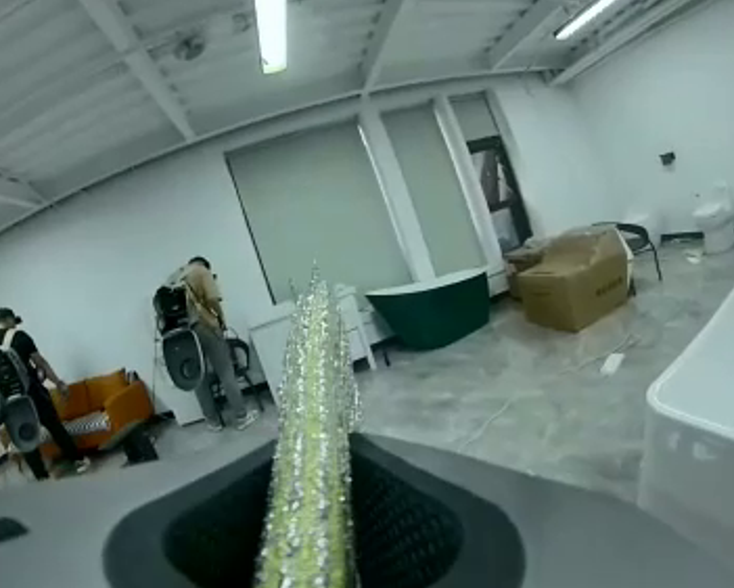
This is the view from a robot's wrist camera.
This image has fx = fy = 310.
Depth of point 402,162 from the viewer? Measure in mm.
3519 mm
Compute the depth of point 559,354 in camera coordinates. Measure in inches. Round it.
83 in
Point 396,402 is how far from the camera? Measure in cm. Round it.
222 cm
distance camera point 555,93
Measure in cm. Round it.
381 cm
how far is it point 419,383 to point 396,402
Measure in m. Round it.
0.28 m
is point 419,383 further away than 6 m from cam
nope
